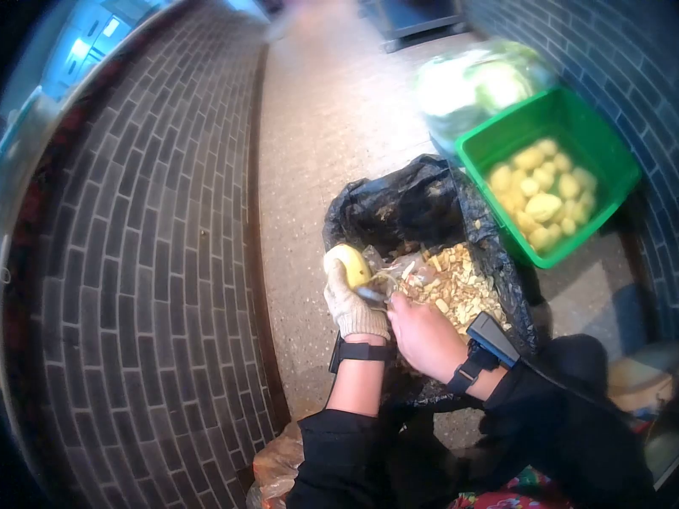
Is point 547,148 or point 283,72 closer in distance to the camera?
point 547,148

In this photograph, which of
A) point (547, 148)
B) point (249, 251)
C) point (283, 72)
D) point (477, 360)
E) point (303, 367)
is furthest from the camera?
point (283, 72)

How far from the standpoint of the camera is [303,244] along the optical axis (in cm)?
104.9

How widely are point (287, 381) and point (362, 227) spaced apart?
678mm

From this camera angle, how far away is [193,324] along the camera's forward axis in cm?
68.6

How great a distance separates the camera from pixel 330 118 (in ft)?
3.84

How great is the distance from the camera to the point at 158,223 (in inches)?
26.28

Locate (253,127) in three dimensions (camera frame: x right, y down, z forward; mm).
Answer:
(-534, -760, 1390)

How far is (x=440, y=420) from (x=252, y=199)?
47.29 inches

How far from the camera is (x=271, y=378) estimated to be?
905 millimetres

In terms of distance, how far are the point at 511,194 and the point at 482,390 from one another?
0.63 meters

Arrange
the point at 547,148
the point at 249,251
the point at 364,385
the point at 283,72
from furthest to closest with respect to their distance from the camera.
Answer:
the point at 283,72 → the point at 249,251 → the point at 547,148 → the point at 364,385

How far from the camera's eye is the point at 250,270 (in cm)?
100.2

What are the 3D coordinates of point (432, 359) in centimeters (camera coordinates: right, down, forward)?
(10.3, 12.0, 26.6)

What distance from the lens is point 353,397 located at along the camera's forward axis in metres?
0.31

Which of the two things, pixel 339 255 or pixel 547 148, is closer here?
pixel 339 255

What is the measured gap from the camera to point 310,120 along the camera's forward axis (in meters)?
1.24

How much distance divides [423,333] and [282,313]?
2.606 ft

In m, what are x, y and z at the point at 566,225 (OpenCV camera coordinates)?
(0.656, -0.089, 0.544)

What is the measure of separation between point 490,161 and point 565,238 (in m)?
0.34

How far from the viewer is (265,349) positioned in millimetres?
936

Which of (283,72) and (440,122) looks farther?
(283,72)

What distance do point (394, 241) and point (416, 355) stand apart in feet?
1.86
